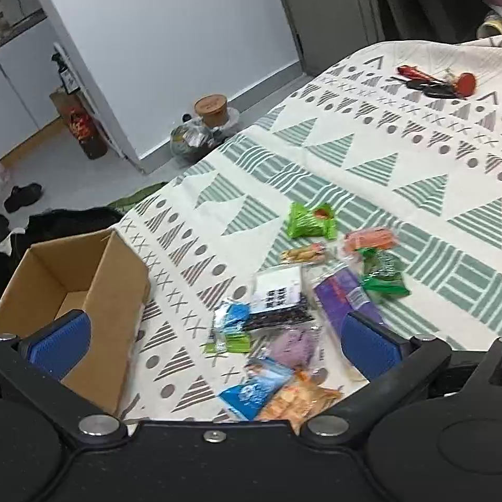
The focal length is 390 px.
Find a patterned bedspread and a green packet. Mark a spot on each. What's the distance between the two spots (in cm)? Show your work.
Patterned bedspread: at (498, 189), depth ~ 36.4 cm
Green packet: at (303, 221), depth ~ 43.3 cm
Difference across the image ~ 23.0 cm
Depth difference = 43.3 - 36.4 = 6.9 cm
Total distance = sqrt(difference across the image**2 + depth difference**2) = sqrt(23.0**2 + 6.9**2) = 24.0 cm
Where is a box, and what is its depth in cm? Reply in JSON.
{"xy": [73, 274], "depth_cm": 50.2}
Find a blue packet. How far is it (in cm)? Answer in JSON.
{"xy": [245, 399], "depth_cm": 29.6}
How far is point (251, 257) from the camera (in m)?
0.46
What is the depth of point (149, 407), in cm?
35.5
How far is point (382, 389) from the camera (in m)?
0.07
